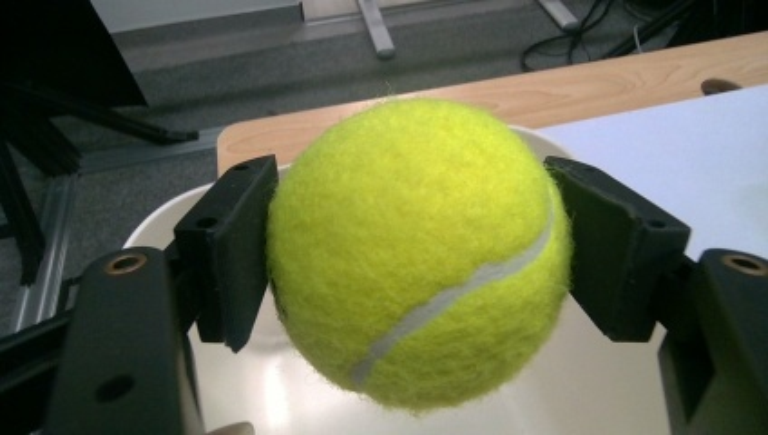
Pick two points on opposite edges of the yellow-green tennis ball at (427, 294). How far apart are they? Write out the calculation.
True size ~ 5.3 cm
Endpoints: (393, 102), (447, 404)
Apparent size = sqrt((447 - 393)**2 + (404 - 102)**2) = 307 px
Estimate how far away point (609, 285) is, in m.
0.083
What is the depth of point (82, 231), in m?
1.076
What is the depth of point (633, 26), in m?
1.667
